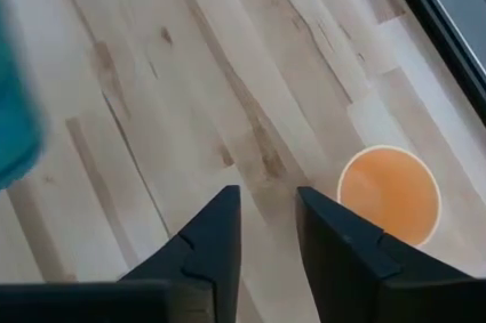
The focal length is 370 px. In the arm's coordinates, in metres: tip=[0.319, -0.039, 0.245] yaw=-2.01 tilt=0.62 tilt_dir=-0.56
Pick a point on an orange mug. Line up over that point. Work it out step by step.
Orange mug: at (389, 195)
Spot straight below the gripper: (231, 225)
Offset right in the image ≈ 0.148 m
Offset up in the image ≈ 0.026 m
Image right, in the arm's axes = (cos(yaw), sin(yaw)) = (cos(-2.01), sin(-2.01)) = (-0.425, -0.905)
Image up, in the arm's axes = (-sin(yaw), cos(yaw)) = (0.905, -0.425)
Move = offset right × image right + offset up × image up = 0.148 × (-0.425, -0.905) + 0.026 × (0.905, -0.425) = (-0.039, -0.145) m
New position = tip + move = (0.319, -0.039) + (-0.039, -0.145) = (0.280, -0.184) m
Distance to move = √((-0.039)² + (-0.145)²) = 0.150 m
Lined up to begin with (within 0.02 m)? 0.150 ≥ 0.02, so no
